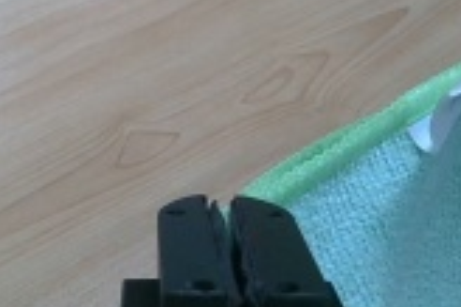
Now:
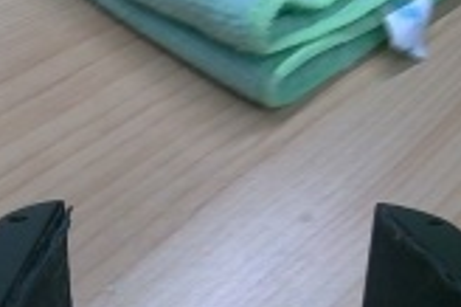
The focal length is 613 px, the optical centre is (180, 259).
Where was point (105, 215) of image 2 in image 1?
out of view
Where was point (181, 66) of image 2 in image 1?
out of view
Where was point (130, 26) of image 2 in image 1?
out of view
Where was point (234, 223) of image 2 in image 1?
out of view
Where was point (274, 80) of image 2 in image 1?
out of view
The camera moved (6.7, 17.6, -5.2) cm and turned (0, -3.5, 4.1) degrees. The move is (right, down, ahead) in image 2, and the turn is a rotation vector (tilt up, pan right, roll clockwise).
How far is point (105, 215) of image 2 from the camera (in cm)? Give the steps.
Same point in image 1: out of view, so can't triangulate
Depth by eye: about 15.9 cm
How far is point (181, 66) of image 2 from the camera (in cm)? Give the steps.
Same point in image 1: out of view, so can't triangulate
Depth by eye: about 19.4 cm
